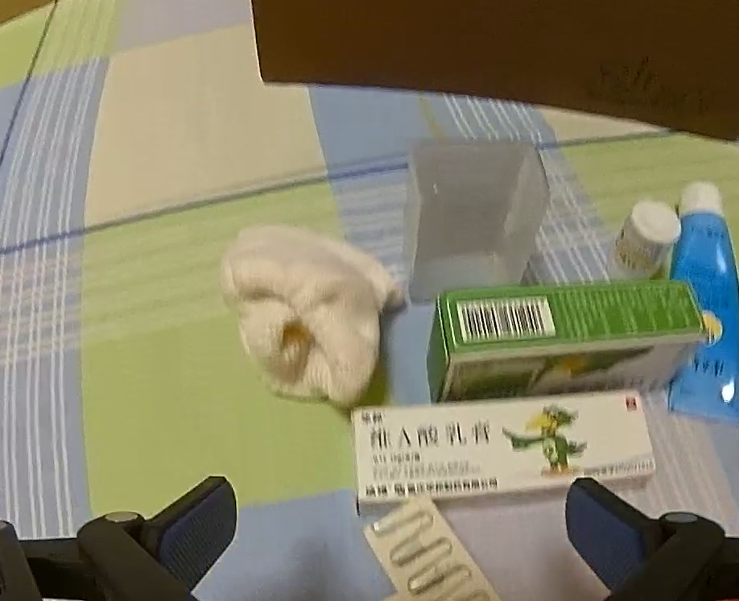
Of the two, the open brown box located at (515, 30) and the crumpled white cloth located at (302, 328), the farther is the open brown box.
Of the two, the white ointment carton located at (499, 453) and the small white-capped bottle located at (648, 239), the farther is the small white-capped bottle.
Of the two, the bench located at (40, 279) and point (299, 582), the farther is the bench located at (40, 279).
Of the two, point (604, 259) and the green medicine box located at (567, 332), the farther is point (604, 259).
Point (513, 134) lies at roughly 36.8 cm from the camera.
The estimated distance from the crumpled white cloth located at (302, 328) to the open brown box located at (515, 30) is 22.6 cm.
